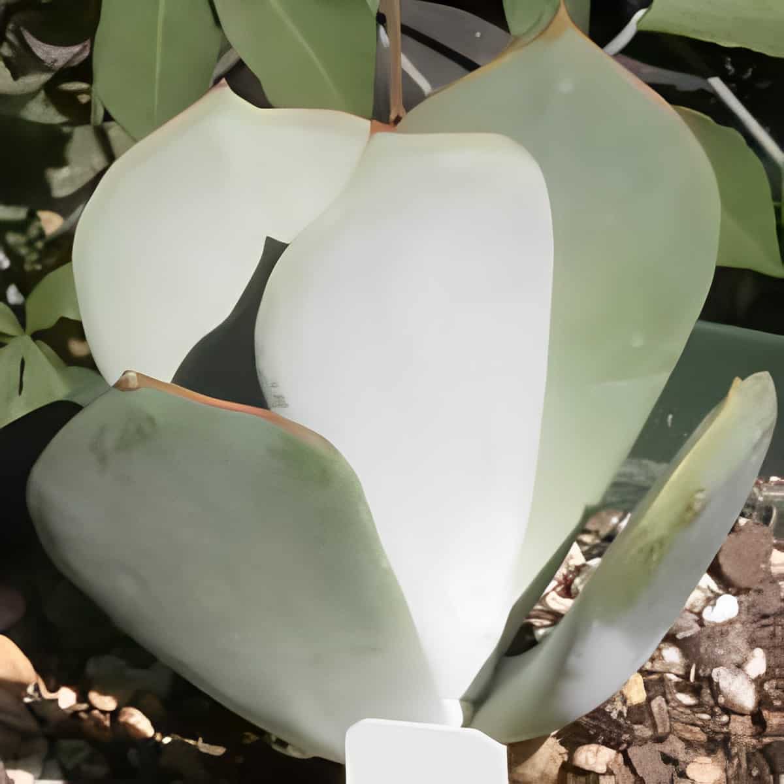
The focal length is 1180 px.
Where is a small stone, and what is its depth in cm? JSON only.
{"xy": [746, 555], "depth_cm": 25.6}
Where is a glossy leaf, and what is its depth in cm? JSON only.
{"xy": [596, 254], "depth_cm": 24.5}
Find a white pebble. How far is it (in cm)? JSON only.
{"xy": [735, 690], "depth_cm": 25.4}
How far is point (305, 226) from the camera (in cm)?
24.3
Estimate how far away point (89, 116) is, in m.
0.26
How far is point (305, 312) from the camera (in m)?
0.24
